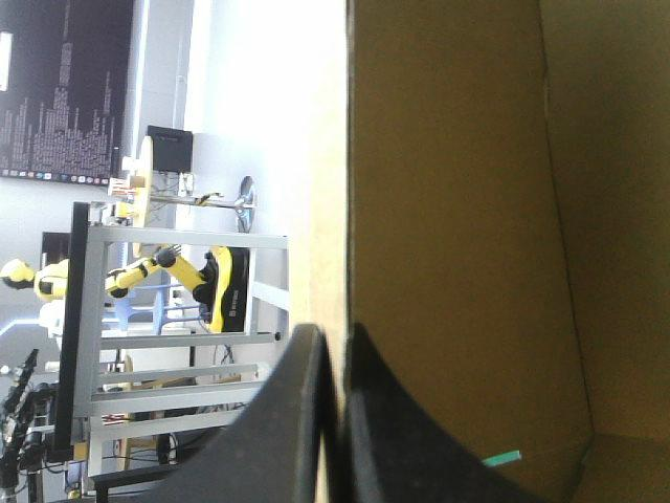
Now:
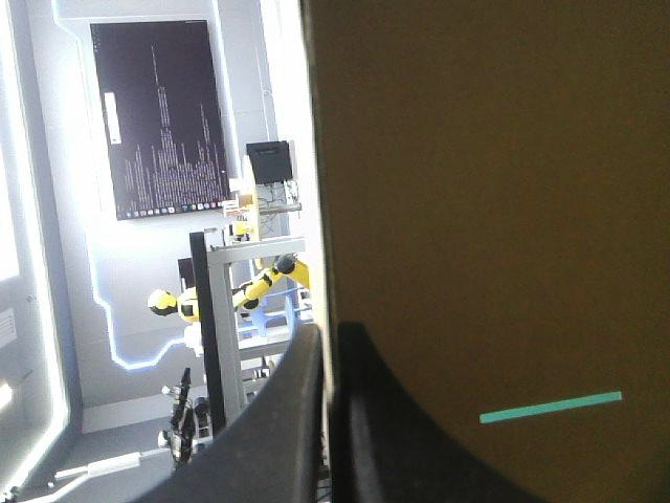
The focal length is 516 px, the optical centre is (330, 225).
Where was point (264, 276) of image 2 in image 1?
[140, 265]
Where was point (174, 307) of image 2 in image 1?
[30, 282]
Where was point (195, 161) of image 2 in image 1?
[87, 130]
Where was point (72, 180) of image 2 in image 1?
out of view
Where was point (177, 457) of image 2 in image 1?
[8, 442]
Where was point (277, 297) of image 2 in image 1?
[149, 290]
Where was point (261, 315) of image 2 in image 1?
[126, 308]
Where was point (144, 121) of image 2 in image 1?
[39, 74]
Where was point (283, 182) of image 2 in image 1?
[179, 174]
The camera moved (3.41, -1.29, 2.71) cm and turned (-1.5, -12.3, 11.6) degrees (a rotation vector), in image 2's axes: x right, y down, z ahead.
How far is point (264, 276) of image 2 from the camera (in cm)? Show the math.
In image 1: (140, 265)
Lens distortion: small
Corrected for the turn = (140, 265) rotated by (1.5, 12.3, -11.6) degrees = (268, 274)
Parallax in x = 268 − 264 = 4 px, too small to triangulate
Depth by eye ≈ 356.1 cm
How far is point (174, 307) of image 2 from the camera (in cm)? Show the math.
In image 1: (30, 282)
Lens distortion: small
Corrected for the turn = (30, 282) rotated by (1.5, 12.3, -11.6) degrees = (178, 307)
Parallax in x = 178 − 174 = 4 px, too small to triangulate
Depth by eye ≈ 357.1 cm
